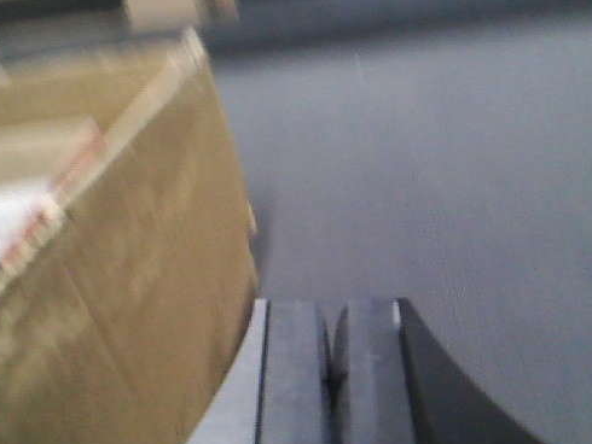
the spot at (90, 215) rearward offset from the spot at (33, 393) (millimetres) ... 29
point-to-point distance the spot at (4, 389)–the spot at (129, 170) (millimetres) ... 103
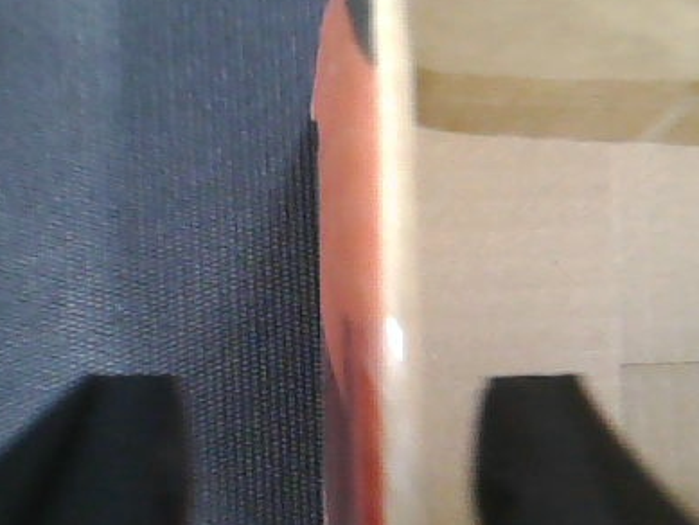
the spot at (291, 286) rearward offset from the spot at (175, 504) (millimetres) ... 152
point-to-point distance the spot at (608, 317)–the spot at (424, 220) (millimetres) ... 58
